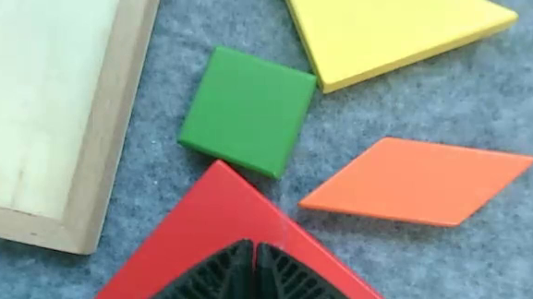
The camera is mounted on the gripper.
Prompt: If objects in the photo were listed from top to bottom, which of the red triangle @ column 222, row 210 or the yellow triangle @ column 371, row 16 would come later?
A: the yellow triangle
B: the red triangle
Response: B

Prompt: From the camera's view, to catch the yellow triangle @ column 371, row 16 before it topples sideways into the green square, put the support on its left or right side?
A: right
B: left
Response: B

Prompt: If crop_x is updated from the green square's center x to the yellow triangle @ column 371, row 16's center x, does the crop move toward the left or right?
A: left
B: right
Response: B

